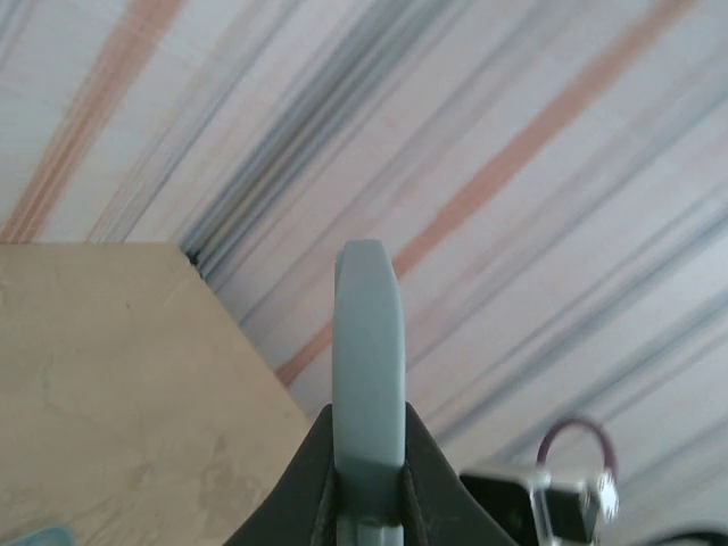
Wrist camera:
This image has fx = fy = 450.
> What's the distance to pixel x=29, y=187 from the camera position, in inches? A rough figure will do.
18
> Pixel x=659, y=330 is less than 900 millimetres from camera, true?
Yes
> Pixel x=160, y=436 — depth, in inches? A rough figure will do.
18
